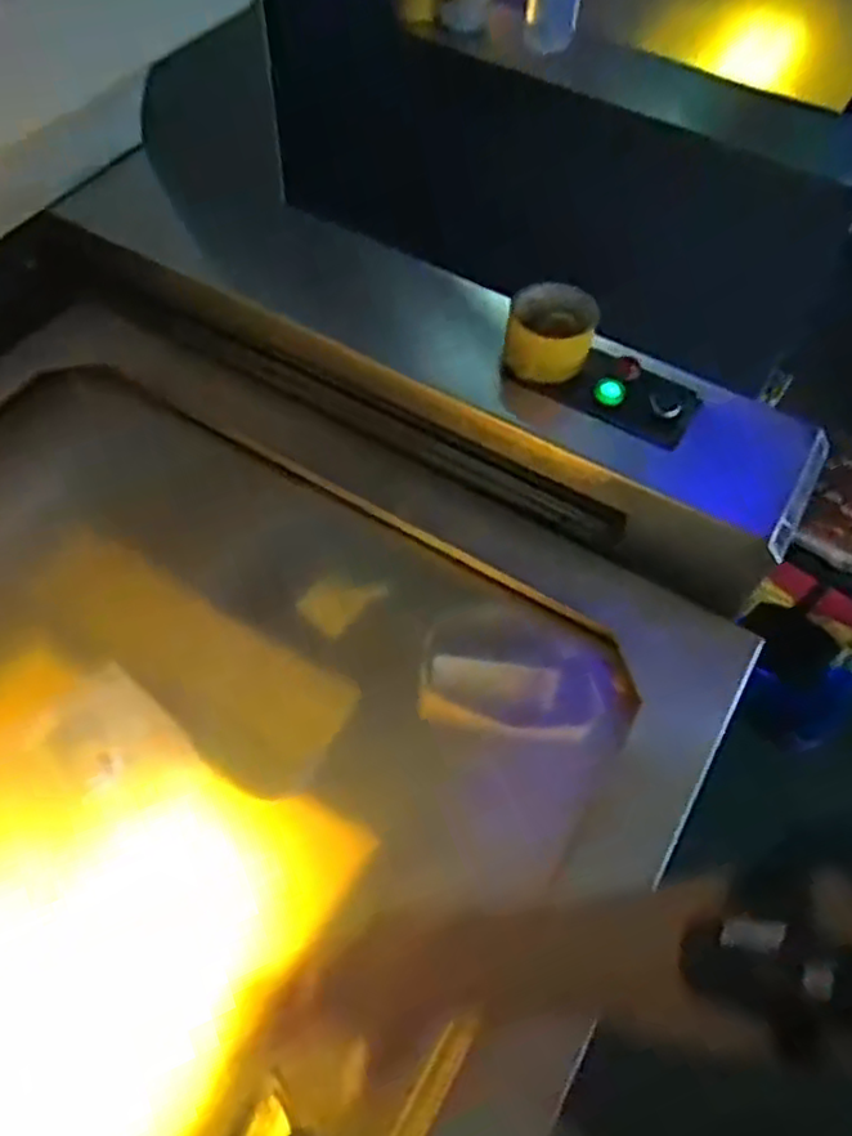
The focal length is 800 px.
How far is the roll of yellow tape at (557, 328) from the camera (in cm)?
79.4
